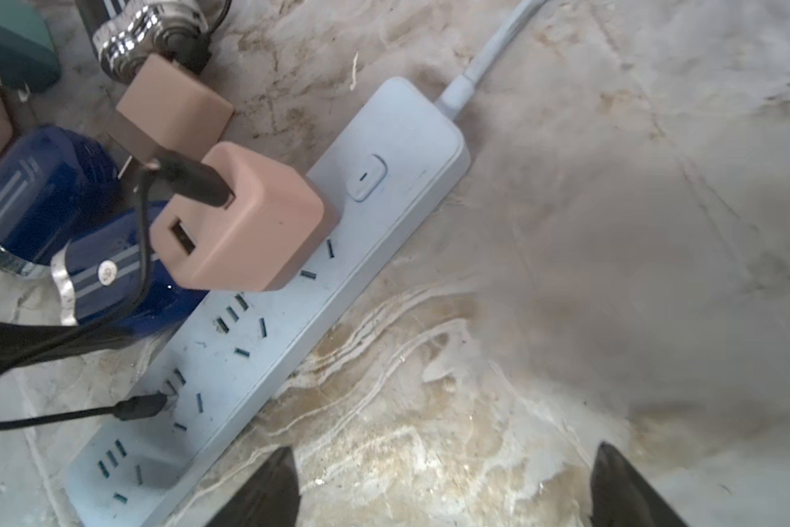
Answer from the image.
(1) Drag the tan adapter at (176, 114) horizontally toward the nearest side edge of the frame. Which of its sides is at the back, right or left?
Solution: Right.
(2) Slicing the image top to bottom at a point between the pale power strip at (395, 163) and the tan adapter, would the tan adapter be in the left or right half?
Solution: Left.
